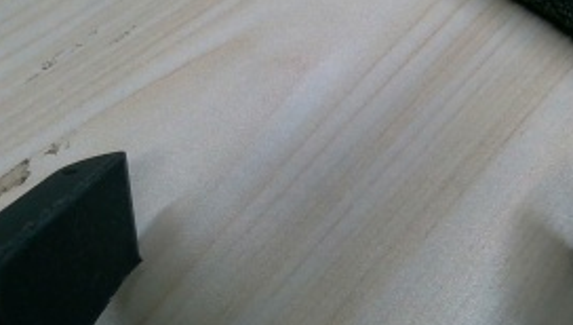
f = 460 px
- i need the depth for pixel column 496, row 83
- The camera is 4.4 in from pixel column 496, row 83.
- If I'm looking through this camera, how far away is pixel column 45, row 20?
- 5.1 in or so.
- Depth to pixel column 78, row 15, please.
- Maybe 5.1 in.
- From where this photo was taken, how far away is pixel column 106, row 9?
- It's 5.1 in away.
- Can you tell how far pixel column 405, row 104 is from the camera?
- About 4.4 in from the camera.
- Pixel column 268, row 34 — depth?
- That's 4.8 in.
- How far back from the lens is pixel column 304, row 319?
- 3.7 in or so.
